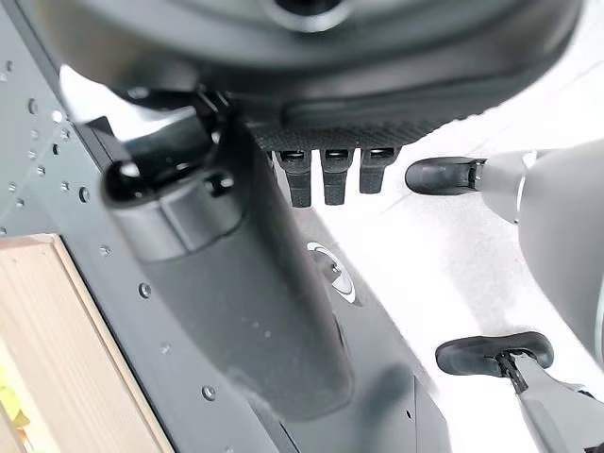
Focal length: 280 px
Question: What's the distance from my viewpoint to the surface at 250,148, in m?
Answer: 0.064m.

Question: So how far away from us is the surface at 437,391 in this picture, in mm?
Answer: 583mm.

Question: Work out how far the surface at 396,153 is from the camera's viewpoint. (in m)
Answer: 0.108m.

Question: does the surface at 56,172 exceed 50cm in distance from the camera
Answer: No.

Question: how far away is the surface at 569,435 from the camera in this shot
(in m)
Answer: 0.311m.

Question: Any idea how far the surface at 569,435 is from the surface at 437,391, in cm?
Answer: 28.8cm.

